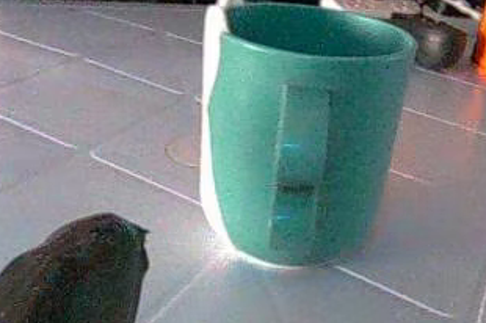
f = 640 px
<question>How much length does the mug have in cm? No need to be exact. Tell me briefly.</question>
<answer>Looks like 11 cm.</answer>
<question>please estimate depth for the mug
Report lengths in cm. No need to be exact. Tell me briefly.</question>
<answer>22 cm or so.</answer>
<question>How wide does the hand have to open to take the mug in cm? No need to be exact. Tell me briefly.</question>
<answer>Probably around 8 cm.</answer>
